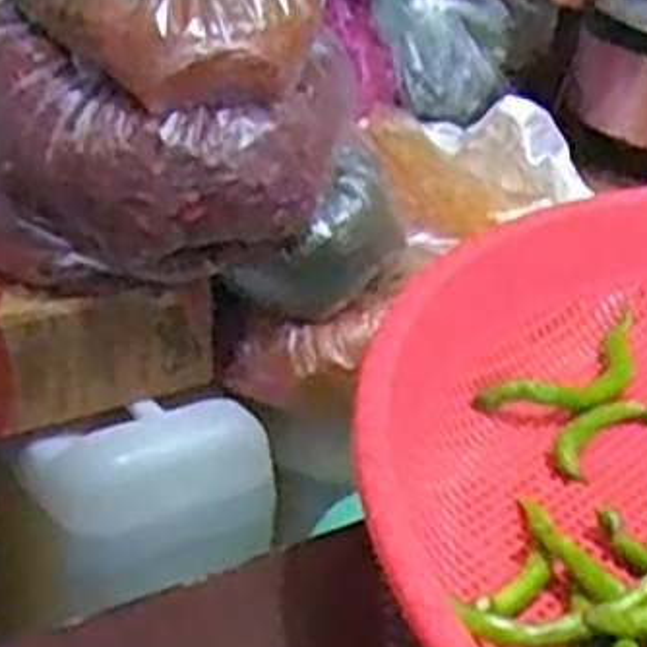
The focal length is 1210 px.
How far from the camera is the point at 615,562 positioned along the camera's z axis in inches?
17.44

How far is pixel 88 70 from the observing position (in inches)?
39.29

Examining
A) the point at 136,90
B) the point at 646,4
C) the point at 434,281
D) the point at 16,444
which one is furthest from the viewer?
the point at 646,4

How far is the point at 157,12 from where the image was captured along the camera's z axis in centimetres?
95.1

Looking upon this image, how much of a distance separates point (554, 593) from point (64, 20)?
719 mm

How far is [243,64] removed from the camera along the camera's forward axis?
969mm

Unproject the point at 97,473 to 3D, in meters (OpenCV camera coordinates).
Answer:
(-0.190, 0.127, 1.009)

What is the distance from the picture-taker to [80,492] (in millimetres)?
1008

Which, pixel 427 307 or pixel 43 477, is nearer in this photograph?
pixel 427 307

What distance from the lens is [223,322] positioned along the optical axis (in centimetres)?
106.2

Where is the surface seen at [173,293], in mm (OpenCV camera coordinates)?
(-127, -25, 1022)

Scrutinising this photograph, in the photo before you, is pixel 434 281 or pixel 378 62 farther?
pixel 378 62

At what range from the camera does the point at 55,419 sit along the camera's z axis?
3.547 feet

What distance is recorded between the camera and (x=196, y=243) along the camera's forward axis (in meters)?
0.980

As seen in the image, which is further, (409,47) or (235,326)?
(409,47)

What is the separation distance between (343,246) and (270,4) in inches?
8.32

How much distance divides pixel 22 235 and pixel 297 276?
23.2cm

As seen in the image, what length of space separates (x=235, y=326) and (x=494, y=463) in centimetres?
60.3

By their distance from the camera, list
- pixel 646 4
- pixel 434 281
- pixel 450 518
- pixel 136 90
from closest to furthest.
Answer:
pixel 450 518 < pixel 434 281 < pixel 136 90 < pixel 646 4

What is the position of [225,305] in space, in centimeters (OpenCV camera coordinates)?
(-8.5, -1.5, 104.7)

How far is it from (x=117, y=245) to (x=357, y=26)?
0.532 metres

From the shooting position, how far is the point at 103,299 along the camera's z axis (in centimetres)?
100.5

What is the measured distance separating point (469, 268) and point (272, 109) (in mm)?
492
